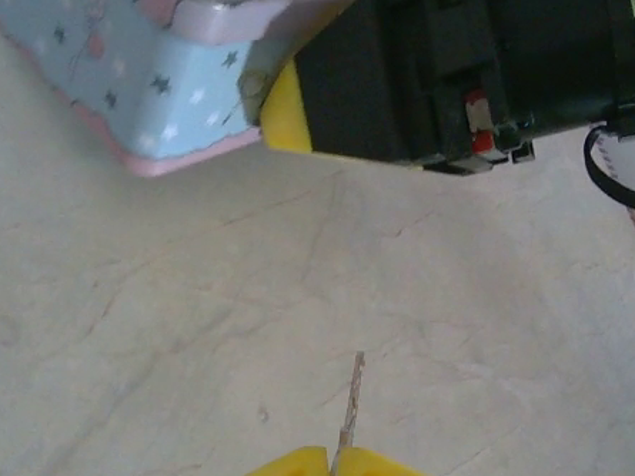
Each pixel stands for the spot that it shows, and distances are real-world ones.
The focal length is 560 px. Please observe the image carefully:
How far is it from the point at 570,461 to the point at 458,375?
0.125m

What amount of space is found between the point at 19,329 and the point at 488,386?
0.906 feet

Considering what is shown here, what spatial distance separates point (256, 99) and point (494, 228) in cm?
27.8

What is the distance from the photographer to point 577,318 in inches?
18.64

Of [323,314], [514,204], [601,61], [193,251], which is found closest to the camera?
[601,61]

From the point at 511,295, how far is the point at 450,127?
0.273 metres

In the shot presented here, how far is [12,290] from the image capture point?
0.658 feet

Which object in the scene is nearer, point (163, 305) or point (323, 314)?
point (163, 305)

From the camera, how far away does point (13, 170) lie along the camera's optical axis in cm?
21.9

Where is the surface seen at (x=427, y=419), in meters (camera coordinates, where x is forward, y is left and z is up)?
(0.309, -0.062, -0.103)

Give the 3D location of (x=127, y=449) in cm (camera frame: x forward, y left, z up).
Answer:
(20.3, 7.0, -7.8)

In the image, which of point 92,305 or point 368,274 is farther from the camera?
point 368,274

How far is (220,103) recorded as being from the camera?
21.1 centimetres

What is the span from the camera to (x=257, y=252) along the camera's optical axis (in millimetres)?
279

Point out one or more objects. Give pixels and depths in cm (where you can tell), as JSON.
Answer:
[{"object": "thin metal key", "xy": [351, 399]}, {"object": "pale blue cartoon-printed tin", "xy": [124, 54], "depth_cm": 19.1}]

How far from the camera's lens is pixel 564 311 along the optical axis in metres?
0.466

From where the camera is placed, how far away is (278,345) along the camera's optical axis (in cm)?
26.5

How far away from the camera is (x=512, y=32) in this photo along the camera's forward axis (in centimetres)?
17.4
